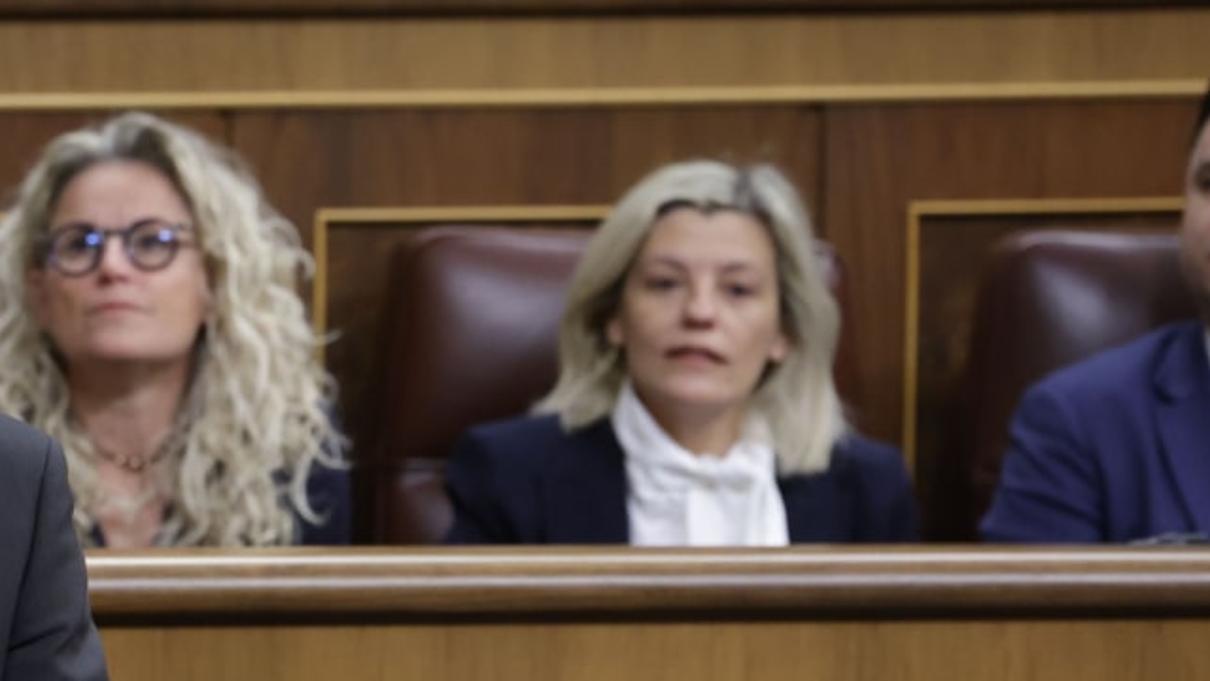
(1) Tell me which of the white neck scarf seen at [696, 485] and the surface at [948, 583] is more distant from the lens.
Solution: the white neck scarf seen at [696, 485]
(2) Say the depth of the surface at [643, 663]. I need it in metres.
Solution: 3.56 m
(3) I want to know how far the surface at [672, 21] is from the camera. I need it in metres.
Solution: 4.65 m
(4) How far is the surface at [672, 21] away from the white neck scarf seen at [696, 485] (metres)?
Solution: 0.59 m
(5) What distance separates the surface at [1122, 161] from the camera (metres)?
Solution: 4.67 m
(6) Compute the norm of the vector from the surface at [643, 663] to the surface at [1122, 161]. I need it in metres.
Solution: 1.37 m
